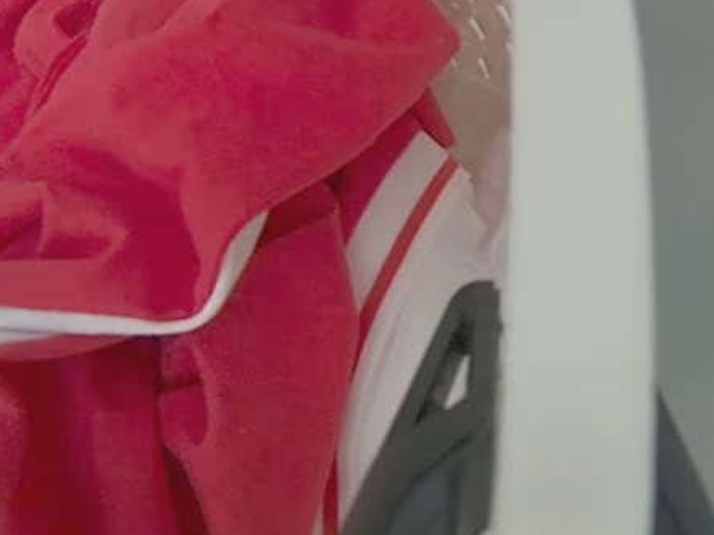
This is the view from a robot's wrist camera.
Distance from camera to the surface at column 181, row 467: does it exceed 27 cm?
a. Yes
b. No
b. No
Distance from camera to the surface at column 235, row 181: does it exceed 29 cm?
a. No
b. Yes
a. No
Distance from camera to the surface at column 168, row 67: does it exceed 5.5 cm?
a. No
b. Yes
b. Yes
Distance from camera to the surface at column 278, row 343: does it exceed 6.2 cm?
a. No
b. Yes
b. Yes
